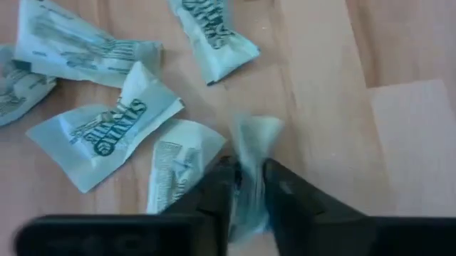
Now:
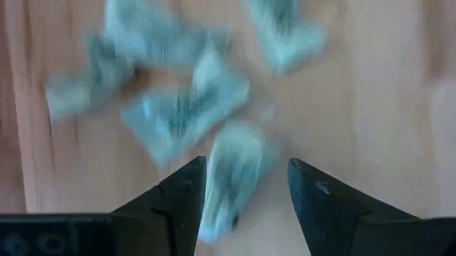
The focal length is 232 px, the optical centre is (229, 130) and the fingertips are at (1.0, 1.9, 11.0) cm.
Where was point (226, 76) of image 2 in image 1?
[156, 87]
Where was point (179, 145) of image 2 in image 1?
[106, 166]
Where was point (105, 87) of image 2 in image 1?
[16, 105]
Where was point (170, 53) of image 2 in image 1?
[94, 67]
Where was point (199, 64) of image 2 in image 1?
[127, 77]
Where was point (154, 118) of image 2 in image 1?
[73, 137]
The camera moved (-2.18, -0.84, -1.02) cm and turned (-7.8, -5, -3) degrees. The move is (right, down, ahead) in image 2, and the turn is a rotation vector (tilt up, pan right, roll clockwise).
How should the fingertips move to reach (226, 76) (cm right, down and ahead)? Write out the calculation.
Match in image 1: (156, 87)
Lens distortion: small
Corrected for the turn = (156, 87) rotated by (7.8, 5, 3) degrees = (179, 51)
Shift in x = 179 - 226 = -47 px
Pixels from centre = 179 - 229 = -50 px
Depth = (focal length * move right - pixels from centre * move ahead) / shift = (232 * (-2.18) - (-50) * (-1.02)) / (-47) = (-505.76 - 51) / (-47) = -556.76 / (-47) = 11.8 cm
Right of the camera = (x - centre x) * depth / focal length = (226 - 229) * 11.8 / 232 = -0.2 cm
Down from the camera = (y - centre y) * depth / focal length = (76 - 130) * 11.8 / 232 = -2.7 cm
Offset = (right, down, depth) - fingertips = (-0.2, -2.7, 11.8) - (1.0, 1.9, 11.0) = (-1.2, -4.6, 0.8) cm
Between the fingers? no
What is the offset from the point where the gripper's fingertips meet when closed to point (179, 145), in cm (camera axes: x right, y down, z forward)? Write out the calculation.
Match in image 1: (106, 166)
Lens distortion: small
Corrected for the turn = (106, 166) rotated by (7.8, 5, 3) degrees = (131, 128)
Shift in x = 131 - 179 = -48 px
Pixels from centre = 131 - 229 = -98 px
Depth = (focal length * move right - pixels from centre * move ahead) / shift = (232 * (-2.18) - (-98) * (-1.02)) / (-48) = (-505.76 - 99.96) / (-48) = -605.72 / (-48) = 12.6 cm
Right of the camera = (x - centre x) * depth / focal length = (179 - 229) * 12.6 / 232 = -2.7 cm
Down from the camera = (y - centre y) * depth / focal length = (145 - 130) * 12.6 / 232 = 0.8 cm
Offset = (right, down, depth) - fingertips = (-2.7, 0.8, 12.6) - (1.0, 1.9, 11.0) = (-3.7, -1.1, 1.6) cm
Between the fingers? no
